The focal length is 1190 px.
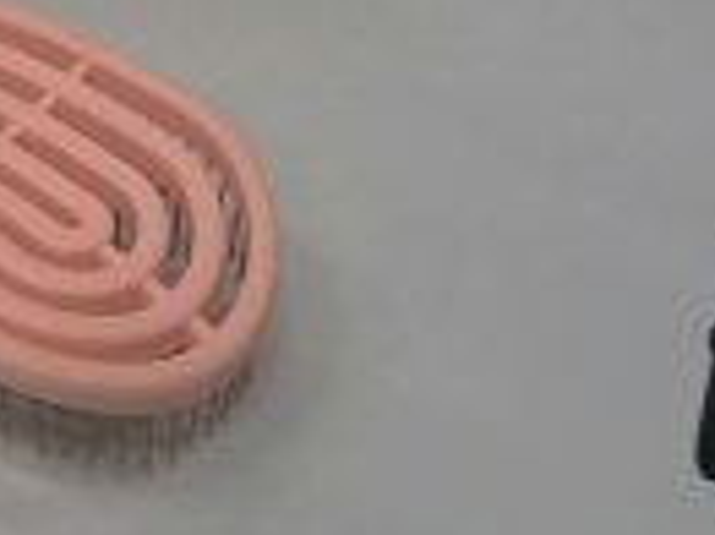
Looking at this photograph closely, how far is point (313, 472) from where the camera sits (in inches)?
8.23

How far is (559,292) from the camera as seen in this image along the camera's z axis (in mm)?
250

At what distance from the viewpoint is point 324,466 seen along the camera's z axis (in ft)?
0.689

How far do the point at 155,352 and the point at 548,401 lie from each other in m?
0.076

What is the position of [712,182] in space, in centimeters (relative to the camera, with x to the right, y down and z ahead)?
(7.5, -1.9, 28.3)

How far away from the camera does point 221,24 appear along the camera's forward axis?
307 mm

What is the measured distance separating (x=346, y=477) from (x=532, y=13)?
164 mm

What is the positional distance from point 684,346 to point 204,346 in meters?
0.099

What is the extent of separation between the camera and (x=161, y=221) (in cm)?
20.5

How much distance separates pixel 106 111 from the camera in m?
0.217

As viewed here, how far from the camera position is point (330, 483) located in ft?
0.682

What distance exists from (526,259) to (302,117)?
62mm

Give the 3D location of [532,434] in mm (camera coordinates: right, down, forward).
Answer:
(29, 29, 223)

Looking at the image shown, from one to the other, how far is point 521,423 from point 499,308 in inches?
1.09

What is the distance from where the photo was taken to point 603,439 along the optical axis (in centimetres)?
22.5

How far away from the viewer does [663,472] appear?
0.222m

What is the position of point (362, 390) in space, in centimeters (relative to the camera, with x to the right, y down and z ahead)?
(0.0, 2.2, 22.4)
